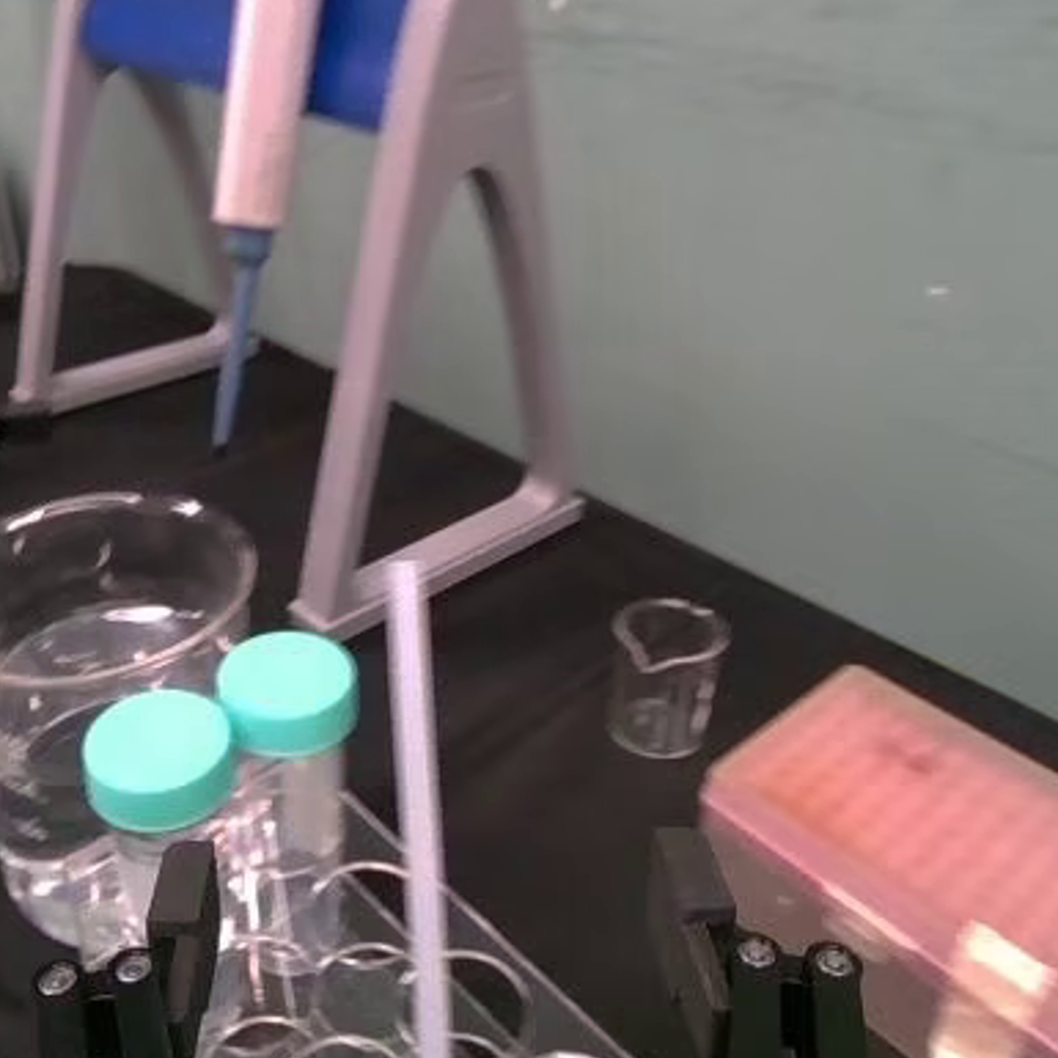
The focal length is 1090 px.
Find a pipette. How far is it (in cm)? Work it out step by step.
Location: (278, 9)
Edges: (221, 135), (293, 149)
Apparent span = √((293 − 221)² + (149 − 135)²) = 73 px
True span ≈ 3.0 cm
Depth = focal length × true span ÷ apparent span = 1090 × 3.0 ÷ 73 = 44.8 cm
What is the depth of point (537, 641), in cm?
47.7
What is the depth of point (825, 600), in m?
0.81
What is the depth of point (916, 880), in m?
0.30
